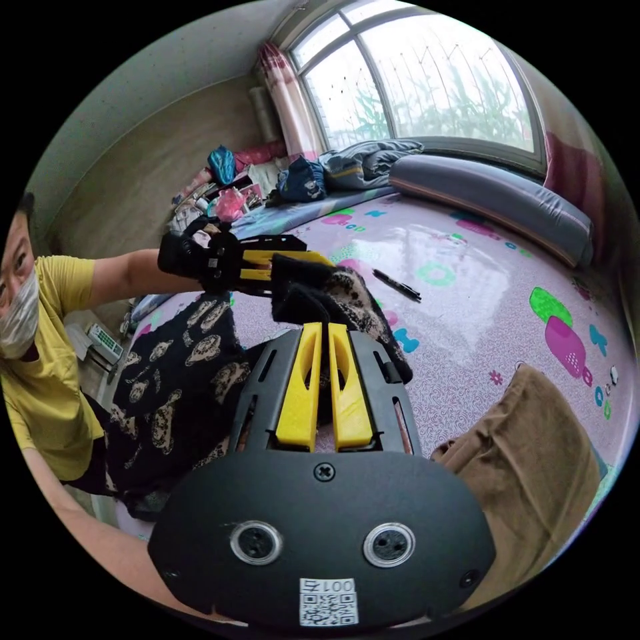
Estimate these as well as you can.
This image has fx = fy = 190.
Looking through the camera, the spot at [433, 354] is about 30 cm away.
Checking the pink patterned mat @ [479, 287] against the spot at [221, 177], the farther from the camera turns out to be the spot at [221, 177].
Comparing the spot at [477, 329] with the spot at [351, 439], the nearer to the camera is the spot at [351, 439].
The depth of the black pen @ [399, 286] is 42 cm.
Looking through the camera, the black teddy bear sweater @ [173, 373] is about 44 cm away.
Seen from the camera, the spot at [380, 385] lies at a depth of 7 cm.
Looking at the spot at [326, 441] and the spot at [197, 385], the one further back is the spot at [197, 385].
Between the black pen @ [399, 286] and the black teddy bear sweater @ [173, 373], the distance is 66 cm.
